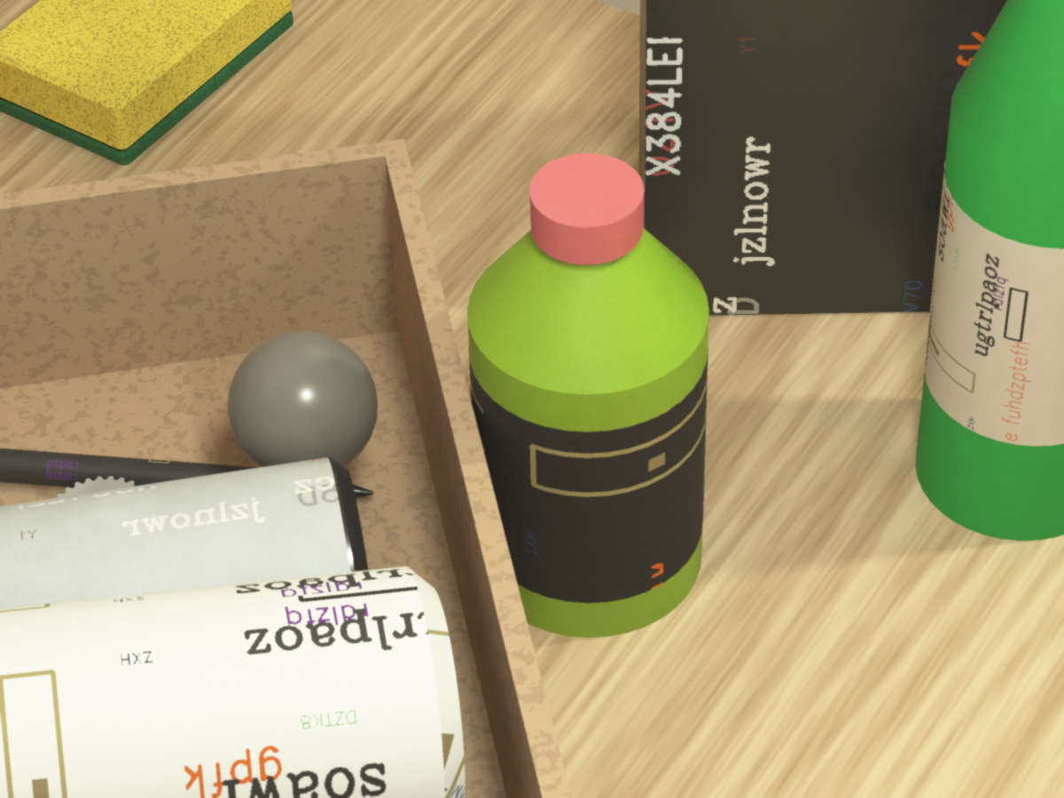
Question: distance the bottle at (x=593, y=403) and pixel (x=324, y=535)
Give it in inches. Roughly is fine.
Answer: Approximately 3 in.

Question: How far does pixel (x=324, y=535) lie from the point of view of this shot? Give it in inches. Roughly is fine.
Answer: Approximately 31 in.

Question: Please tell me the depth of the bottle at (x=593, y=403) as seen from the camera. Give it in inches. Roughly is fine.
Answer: Approximately 31 in.

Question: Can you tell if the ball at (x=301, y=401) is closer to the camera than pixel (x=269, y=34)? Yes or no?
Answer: Yes.

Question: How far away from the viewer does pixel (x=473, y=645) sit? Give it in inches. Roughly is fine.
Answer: Approximately 33 in.

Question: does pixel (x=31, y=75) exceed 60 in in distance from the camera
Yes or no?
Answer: No.

